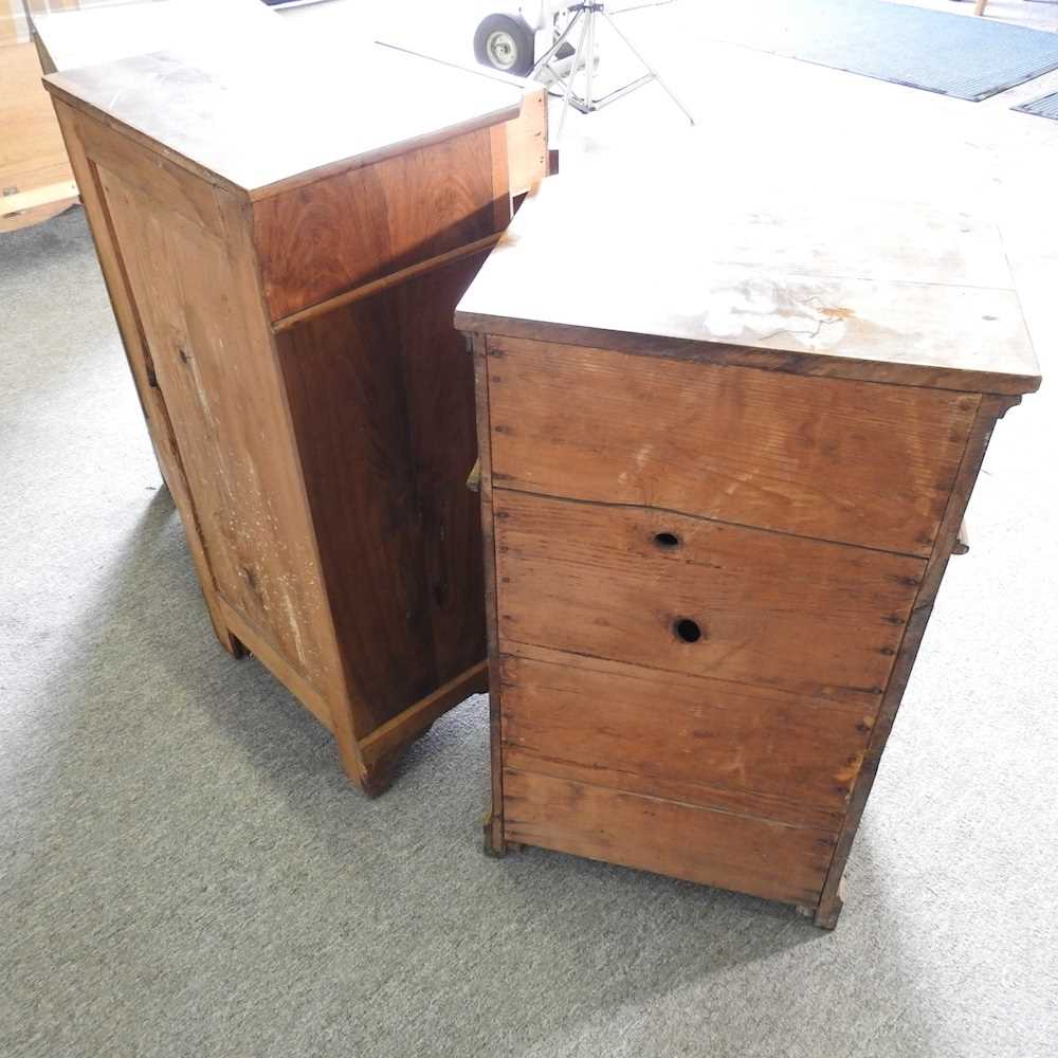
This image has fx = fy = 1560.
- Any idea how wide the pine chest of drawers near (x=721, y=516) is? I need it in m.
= 0.46
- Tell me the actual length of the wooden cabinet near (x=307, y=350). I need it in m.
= 0.82
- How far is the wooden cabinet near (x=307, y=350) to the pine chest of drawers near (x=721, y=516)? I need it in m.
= 0.46
